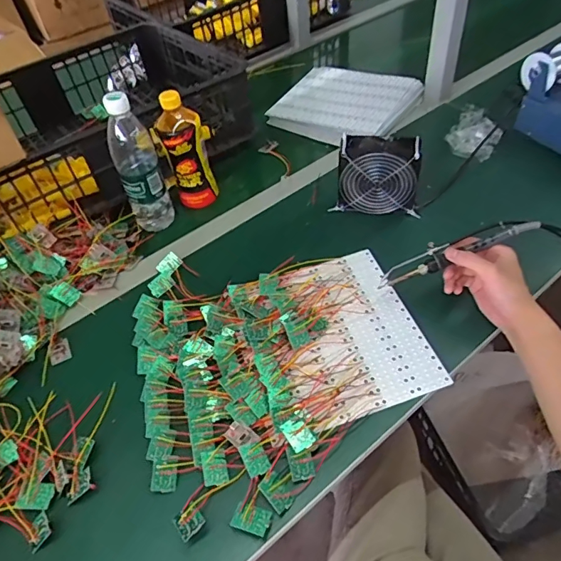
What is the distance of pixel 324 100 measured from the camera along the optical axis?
0.983 metres

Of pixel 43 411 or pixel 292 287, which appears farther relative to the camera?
pixel 292 287

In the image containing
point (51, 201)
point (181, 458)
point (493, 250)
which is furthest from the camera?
point (51, 201)

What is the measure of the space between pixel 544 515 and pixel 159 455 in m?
1.083

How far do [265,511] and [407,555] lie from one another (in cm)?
20.8

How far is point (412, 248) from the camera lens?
0.799m

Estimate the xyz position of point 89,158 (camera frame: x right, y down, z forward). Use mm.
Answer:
(-304, -194, 739)

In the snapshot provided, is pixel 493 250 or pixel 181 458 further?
pixel 493 250

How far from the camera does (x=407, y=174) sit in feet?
2.308

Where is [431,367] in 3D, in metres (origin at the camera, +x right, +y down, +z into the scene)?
(0.189, 0.109, 0.582)

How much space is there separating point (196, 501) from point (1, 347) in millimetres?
307

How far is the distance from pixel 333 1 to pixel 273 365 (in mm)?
1124

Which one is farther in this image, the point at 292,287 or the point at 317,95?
the point at 317,95

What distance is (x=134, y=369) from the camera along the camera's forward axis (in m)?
0.595

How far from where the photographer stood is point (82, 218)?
71.4cm

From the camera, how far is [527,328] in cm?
56.9

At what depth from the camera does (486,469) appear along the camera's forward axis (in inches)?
49.87

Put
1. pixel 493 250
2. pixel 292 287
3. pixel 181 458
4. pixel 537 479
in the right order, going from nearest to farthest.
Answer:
pixel 181 458 < pixel 493 250 < pixel 292 287 < pixel 537 479

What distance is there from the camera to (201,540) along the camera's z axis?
1.558 feet

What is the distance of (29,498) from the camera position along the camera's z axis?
0.495m

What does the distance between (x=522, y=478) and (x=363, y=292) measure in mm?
924

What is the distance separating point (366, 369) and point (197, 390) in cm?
20.9

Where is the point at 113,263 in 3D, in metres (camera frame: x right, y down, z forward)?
(-0.260, -0.026, 0.722)
